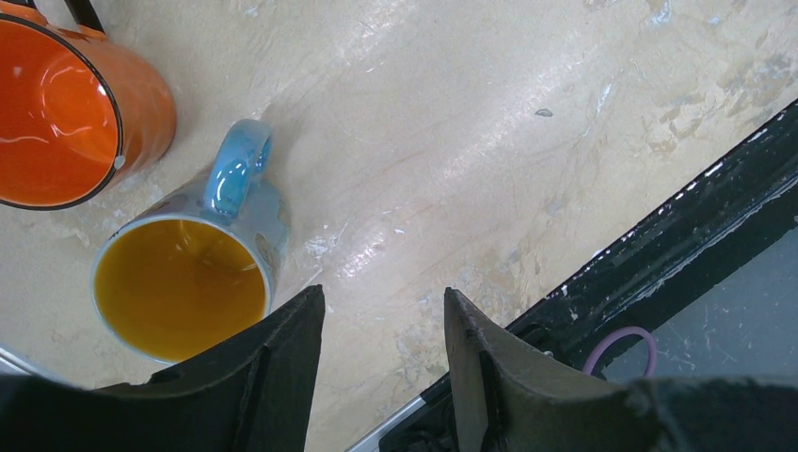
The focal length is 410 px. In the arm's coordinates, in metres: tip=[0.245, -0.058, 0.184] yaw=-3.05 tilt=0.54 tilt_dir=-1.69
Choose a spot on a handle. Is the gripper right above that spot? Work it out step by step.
Handle: at (242, 155)
Going straight down, the gripper lands at: (365, 191)
Error right in the image ≈ -0.063 m
Error up in the image ≈ 0.042 m
Image right, in the arm's axes = (cos(yaw), sin(yaw)) = (cos(-3.05), sin(-3.05)) = (-0.996, -0.091)
Image up, in the arm's axes = (-sin(yaw), cos(yaw)) = (0.091, -0.996)
Move = error right * image right + error up * image up = -0.063 * (-0.996, -0.091) + 0.042 * (0.091, -0.996) = (0.067, -0.036) m
New position = tip + move = (0.245, -0.058) + (0.067, -0.036) = (0.312, -0.094) m
Distance to move = sqrt(0.067^2 + (-0.036)^2) = 0.076 m
Lined up (within 0.02 m)? 0.076 >= 0.02, so no
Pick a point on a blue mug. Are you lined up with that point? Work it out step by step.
Blue mug: at (183, 270)
Going straight down, the gripper lands at: (365, 191)
Error right in the image ≈ -0.122 m
Error up in the image ≈ -0.039 m
Image right, in the arm's axes = (cos(yaw), sin(yaw)) = (cos(-3.05), sin(-3.05)) = (-0.996, -0.091)
Image up, in the arm's axes = (-sin(yaw), cos(yaw)) = (0.091, -0.996)
Move = error right * image right + error up * image up = -0.122 * (-0.996, -0.091) + (-0.039) * (0.091, -0.996) = (0.118, 0.050) m
New position = tip + move = (0.245, -0.058) + (0.118, 0.050) = (0.363, -0.008) m
Distance to move = sqrt(0.118^2 + 0.050^2) = 0.128 m
Lined up (within 0.02 m)? 0.128 >= 0.02, so no
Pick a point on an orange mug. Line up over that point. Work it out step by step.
Orange mug: at (87, 107)
Going straight down, the gripper lands at: (365, 191)
Error right in the image ≈ -0.179 m
Error up in the image ≈ 0.064 m
Image right, in the arm's axes = (cos(yaw), sin(yaw)) = (cos(-3.05), sin(-3.05)) = (-0.996, -0.091)
Image up, in the arm's axes = (-sin(yaw), cos(yaw)) = (0.091, -0.996)
Move = error right * image right + error up * image up = -0.179 * (-0.996, -0.091) + 0.064 * (0.091, -0.996) = (0.184, -0.047) m
New position = tip + move = (0.245, -0.058) + (0.184, -0.047) = (0.429, -0.105) m
Distance to move = sqrt(0.184^2 + (-0.047)^2) = 0.190 m
Lined up to begin with (within 0.02 m)? 0.190 >= 0.02, so no
